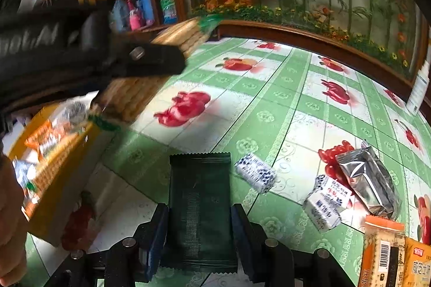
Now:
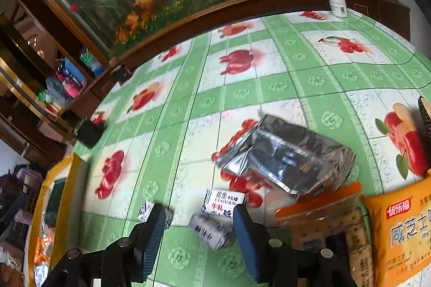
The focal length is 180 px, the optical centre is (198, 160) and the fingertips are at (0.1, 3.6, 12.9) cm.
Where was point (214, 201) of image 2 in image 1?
[330, 186]
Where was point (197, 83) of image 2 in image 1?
[300, 85]
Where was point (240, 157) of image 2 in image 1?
[358, 163]
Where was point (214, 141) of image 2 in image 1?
[320, 140]
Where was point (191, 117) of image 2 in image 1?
[298, 109]
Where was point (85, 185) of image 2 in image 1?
[142, 102]
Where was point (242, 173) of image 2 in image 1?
[352, 176]
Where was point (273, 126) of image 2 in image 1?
[374, 157]
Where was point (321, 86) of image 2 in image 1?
[391, 152]
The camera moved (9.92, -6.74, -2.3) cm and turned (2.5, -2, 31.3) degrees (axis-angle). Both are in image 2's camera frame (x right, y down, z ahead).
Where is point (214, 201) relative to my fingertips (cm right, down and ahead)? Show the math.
In image 1: (330, 186)
Lens distortion: too large to triangulate
Depth by eye ~ 13.9 cm
Right of the camera = (x - centre x) * depth / focal length = (214 - 198) * 13.9 / 180 = 1.2 cm
Down from the camera = (y - centre y) * depth / focal length = (201 - 160) * 13.9 / 180 = 3.2 cm
From the fingertips = (right, down, depth) - fingertips = (1.2, 3.2, 13.9) - (0.1, 3.6, 12.9) = (1.1, -0.4, 1.0) cm
Would closing now pinch that exact spot? maybe
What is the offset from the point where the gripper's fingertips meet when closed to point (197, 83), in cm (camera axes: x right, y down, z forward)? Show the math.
In image 1: (300, 85)
Lens distortion: too large to triangulate
Depth by eye ~ 28.3 cm
Right of the camera ~ -0.2 cm
Down from the camera ~ -13.0 cm
From the fingertips = (right, down, depth) - fingertips = (-0.2, -13.0, 28.3) - (0.1, 3.6, 12.9) = (-0.3, -16.6, 15.4) cm
Would closing now pinch that exact spot? no
